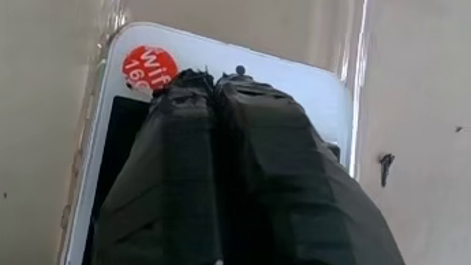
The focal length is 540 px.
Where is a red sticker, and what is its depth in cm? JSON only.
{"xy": [149, 67], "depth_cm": 10.6}
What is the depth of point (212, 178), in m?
0.065
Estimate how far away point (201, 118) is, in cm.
8.3
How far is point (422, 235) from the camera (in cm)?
11.5
